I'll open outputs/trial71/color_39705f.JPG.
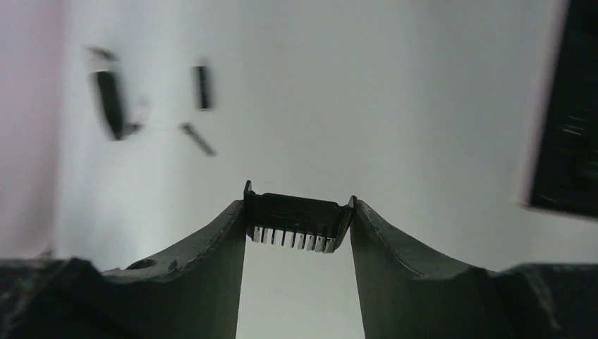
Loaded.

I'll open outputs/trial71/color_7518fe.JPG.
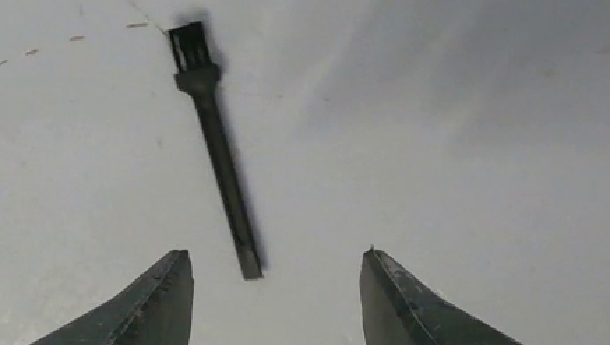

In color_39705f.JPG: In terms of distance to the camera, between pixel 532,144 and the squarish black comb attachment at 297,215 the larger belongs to pixel 532,144.
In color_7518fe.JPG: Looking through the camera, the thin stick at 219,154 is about 18 cm away.
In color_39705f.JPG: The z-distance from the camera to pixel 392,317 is 8 cm.
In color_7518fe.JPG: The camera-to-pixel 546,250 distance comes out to 18 cm.
